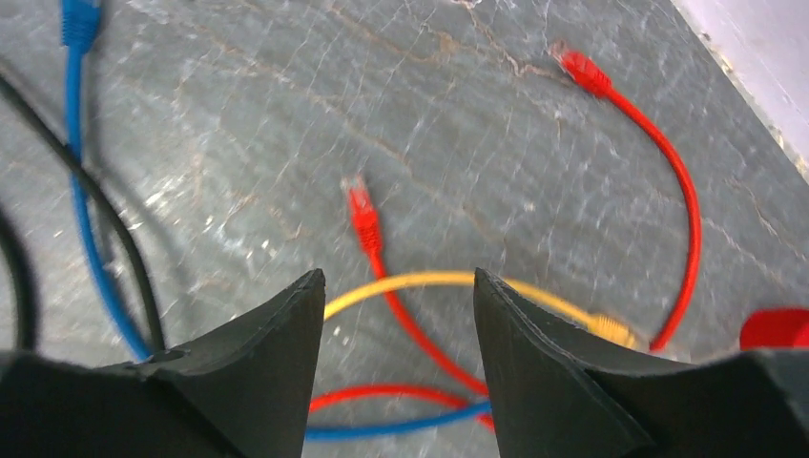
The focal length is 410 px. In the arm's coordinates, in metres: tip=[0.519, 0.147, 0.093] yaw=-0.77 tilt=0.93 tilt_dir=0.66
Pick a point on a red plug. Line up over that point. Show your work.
Red plug: pixel (361, 205)
Spot straight below the gripper: (374, 266)
Gap right in the picture ≈ -0.008 m
Gap up in the picture ≈ 0.033 m
Picture right, in the arm's axes = (cos(yaw), sin(yaw)) = (cos(-0.77), sin(-0.77)) = (0.718, -0.696)
Picture up, in the arm's axes = (-sin(yaw), cos(yaw)) = (0.696, 0.718)
Move = gap right * picture right + gap up * picture up = -0.008 * (0.718, -0.696) + 0.033 * (0.696, 0.718) = (0.017, 0.029) m
Goal = tip + move = (0.519, 0.147) + (0.017, 0.029) = (0.536, 0.176) m
Length of the move = sqrt(0.017^2 + 0.029^2) = 0.034 m
Lined up to begin with (within 0.02 m)? 0.034 >= 0.02, so no
